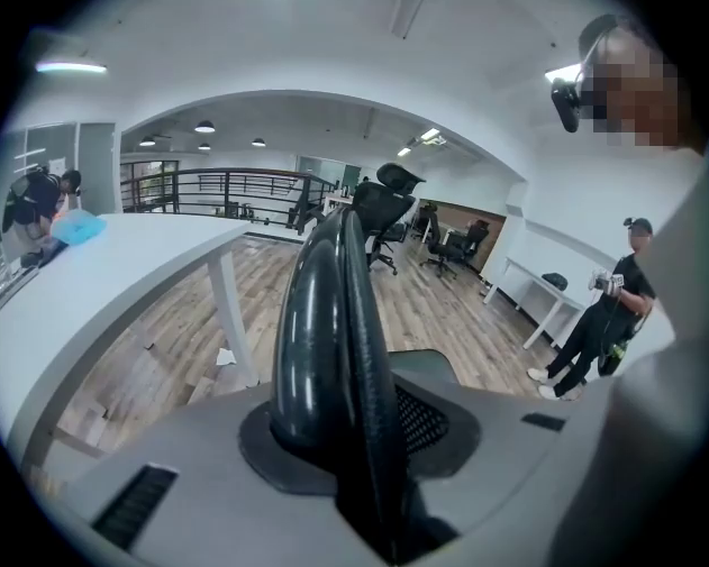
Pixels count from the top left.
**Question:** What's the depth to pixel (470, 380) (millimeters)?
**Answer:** 1000 mm

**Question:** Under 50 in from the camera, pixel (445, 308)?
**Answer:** No

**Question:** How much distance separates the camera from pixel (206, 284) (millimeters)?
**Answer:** 1274 mm

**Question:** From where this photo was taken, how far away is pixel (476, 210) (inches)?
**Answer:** 139.5 in

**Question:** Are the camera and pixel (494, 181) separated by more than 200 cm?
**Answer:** Yes

